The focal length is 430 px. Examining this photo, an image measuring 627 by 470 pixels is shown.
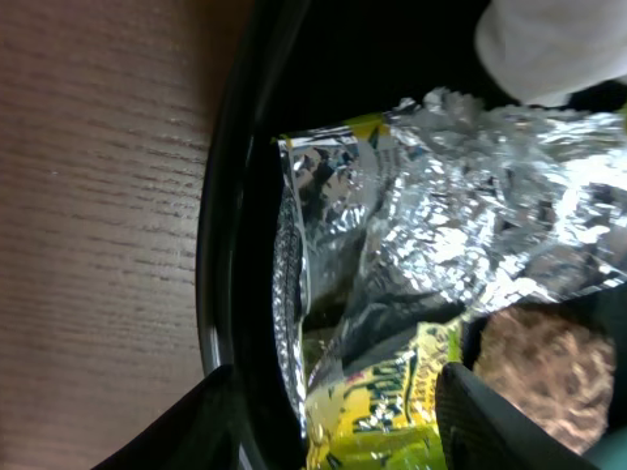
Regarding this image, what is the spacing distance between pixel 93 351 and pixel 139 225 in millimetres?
47

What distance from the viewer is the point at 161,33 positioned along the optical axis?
0.097 metres

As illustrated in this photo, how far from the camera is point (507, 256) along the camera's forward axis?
3.80 inches

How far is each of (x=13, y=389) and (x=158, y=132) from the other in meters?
0.100

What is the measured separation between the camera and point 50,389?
140mm

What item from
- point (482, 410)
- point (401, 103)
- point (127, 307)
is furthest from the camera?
point (127, 307)

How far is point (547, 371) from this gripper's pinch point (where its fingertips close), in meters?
0.059

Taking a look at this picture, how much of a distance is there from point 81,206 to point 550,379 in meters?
0.133

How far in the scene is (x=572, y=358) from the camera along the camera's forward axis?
10.9 centimetres

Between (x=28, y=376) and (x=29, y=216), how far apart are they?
0.185ft

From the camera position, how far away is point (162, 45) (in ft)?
0.322

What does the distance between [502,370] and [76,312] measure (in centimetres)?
12.3

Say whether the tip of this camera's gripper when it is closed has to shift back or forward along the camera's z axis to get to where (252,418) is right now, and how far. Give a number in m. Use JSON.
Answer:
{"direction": "forward", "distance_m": 0.025}

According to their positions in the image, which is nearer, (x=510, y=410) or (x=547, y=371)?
(x=510, y=410)

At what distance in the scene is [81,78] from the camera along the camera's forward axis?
0.101 meters

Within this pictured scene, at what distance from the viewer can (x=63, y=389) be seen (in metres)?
0.141

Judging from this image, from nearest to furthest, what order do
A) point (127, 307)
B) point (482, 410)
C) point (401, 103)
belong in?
point (482, 410)
point (401, 103)
point (127, 307)

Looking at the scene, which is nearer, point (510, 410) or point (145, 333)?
point (510, 410)

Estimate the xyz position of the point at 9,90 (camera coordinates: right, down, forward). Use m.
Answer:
(-0.070, -0.033, 0.102)

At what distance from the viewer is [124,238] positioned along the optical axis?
0.118m

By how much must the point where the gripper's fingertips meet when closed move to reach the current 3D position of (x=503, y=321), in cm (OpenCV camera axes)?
(4.7, -1.0, 1.8)

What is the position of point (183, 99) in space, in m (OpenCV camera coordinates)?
(-0.031, -0.032, 0.103)

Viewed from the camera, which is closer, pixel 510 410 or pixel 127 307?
pixel 510 410

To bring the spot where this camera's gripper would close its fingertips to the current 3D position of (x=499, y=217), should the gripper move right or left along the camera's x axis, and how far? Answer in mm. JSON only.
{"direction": "right", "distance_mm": 37}

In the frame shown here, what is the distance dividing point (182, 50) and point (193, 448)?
8.3cm

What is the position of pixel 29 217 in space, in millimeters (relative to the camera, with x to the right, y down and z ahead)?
(-74, -5, 115)

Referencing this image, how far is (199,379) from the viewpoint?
140 millimetres
